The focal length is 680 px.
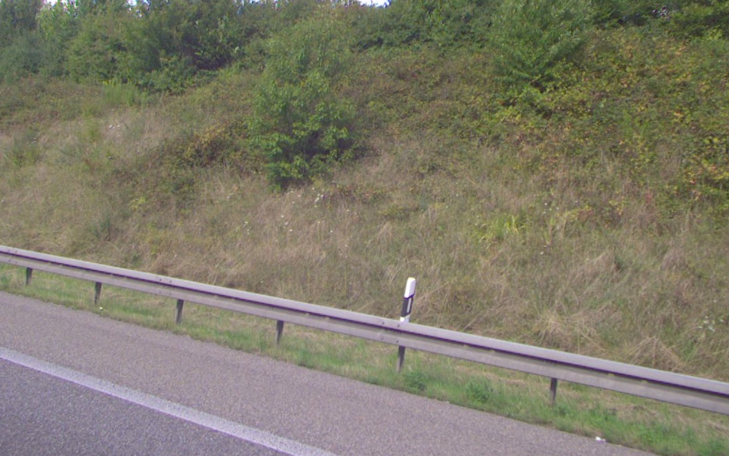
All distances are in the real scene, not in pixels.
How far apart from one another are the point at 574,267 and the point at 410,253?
3391mm

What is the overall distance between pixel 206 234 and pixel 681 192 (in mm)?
10889

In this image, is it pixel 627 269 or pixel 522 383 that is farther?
pixel 627 269

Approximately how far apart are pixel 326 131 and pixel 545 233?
7.33m

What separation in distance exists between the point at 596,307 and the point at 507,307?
4.99 ft

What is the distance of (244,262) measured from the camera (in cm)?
1536

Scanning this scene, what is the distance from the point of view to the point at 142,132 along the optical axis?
25811 millimetres

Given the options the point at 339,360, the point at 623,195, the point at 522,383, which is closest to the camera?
the point at 339,360

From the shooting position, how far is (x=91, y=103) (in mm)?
30708

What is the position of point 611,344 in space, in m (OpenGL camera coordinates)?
(3.97, -1.82, -11.19)

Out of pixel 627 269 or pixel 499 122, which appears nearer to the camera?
pixel 627 269

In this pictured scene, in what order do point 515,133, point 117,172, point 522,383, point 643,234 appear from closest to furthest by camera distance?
point 522,383 → point 643,234 → point 515,133 → point 117,172

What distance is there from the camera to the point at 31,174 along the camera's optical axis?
23.4 meters

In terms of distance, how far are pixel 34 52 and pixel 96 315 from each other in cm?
3047

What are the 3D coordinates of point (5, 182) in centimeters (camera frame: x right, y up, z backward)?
(-1243, 151, -2295)

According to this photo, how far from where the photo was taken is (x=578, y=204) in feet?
50.7

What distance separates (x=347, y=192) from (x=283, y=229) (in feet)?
6.25

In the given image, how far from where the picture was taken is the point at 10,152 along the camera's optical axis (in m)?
26.4

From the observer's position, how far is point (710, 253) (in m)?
12.9

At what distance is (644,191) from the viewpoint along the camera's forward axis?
14707mm

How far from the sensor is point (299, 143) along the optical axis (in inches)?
760

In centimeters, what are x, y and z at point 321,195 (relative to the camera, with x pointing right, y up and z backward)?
(-109, 79, -1688)
